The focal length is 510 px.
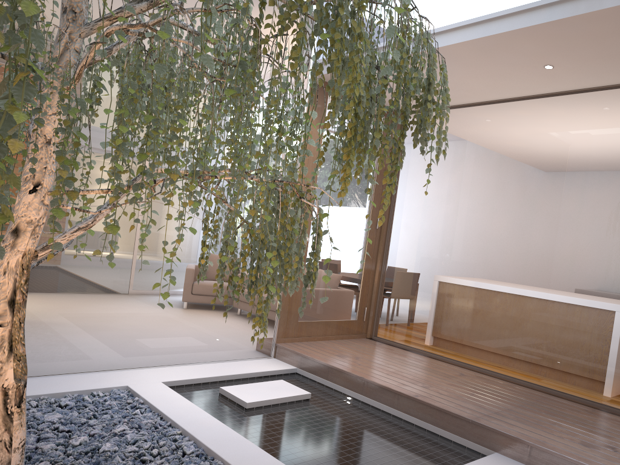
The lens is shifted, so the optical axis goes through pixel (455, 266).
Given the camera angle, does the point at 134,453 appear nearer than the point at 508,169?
Yes

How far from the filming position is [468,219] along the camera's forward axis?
4793 mm

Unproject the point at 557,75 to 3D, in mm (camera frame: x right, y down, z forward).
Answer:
(771, -1466, 3910)

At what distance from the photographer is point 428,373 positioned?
426cm

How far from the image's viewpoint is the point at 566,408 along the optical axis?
146 inches

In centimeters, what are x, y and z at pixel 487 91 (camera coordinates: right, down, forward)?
(27, -154, 446)

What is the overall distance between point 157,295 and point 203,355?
63cm

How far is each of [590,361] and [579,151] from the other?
5.49 ft

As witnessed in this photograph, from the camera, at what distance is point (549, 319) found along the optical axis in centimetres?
417

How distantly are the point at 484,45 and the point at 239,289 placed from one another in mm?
2314

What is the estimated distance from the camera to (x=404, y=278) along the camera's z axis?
5290 millimetres

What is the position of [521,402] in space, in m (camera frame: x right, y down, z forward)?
(0.52, 0.99, 3.72)

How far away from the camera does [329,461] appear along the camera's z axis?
2763 mm

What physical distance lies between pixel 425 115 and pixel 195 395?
2857 millimetres

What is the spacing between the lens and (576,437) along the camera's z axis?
309 centimetres

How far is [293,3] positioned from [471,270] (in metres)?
3.52

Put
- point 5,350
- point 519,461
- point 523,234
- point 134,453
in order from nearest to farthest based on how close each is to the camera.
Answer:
point 5,350 < point 134,453 < point 519,461 < point 523,234

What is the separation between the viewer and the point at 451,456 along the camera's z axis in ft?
9.99

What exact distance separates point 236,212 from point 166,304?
284cm

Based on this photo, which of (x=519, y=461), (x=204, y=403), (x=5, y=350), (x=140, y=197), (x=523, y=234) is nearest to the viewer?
(x=140, y=197)

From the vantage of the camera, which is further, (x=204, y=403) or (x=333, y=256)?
(x=333, y=256)

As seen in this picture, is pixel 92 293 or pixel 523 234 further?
pixel 523 234

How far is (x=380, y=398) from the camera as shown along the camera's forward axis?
374 cm
